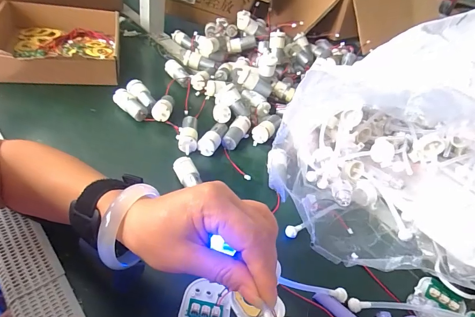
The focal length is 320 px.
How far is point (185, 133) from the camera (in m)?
0.469
